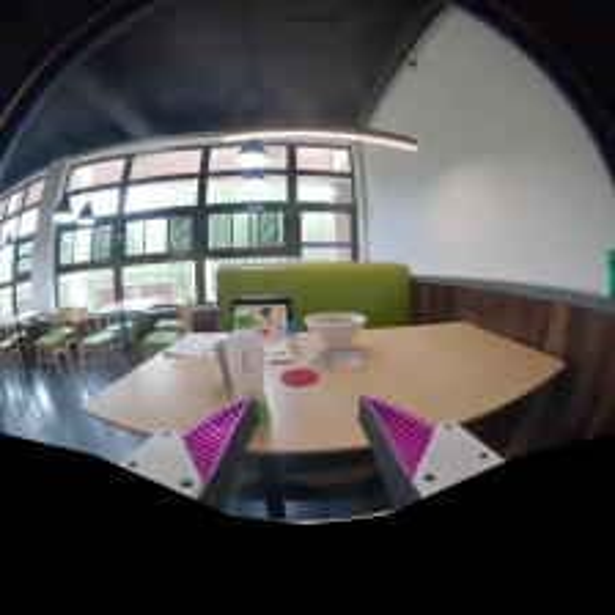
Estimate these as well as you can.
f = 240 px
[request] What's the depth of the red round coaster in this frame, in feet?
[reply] around 1.8 ft
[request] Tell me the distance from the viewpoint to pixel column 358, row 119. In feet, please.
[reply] around 8.6 ft
